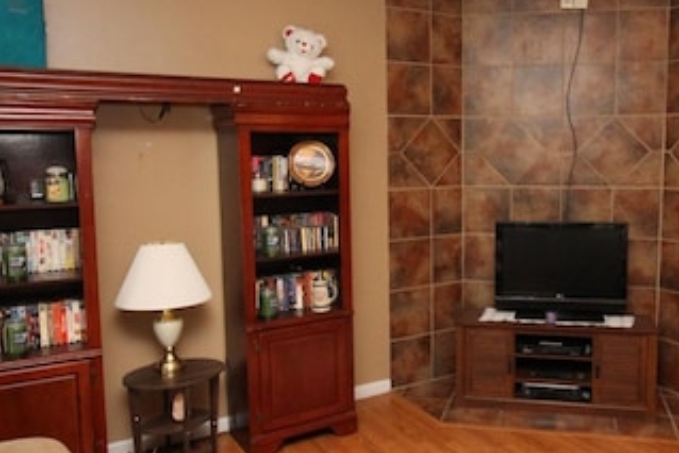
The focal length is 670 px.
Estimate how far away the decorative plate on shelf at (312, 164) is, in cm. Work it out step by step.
Endpoints: (287, 164), (336, 164)
Real size ≈ 25.2 cm
Size in the image = 336 - 287 = 49 px
Distance = focal length · real size / size in the image = 670 · 25.2 / 49 = 344.6 cm
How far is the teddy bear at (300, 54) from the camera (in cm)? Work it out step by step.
Endpoints: (266, 57), (332, 58)
Real size ≈ 34.5 cm
Size in the image = √((332 - 266)² + (58 - 57)²) = 66 px
Distance = focal length · real size / size in the image = 670 · 34.5 / 66 = 350.2 cm
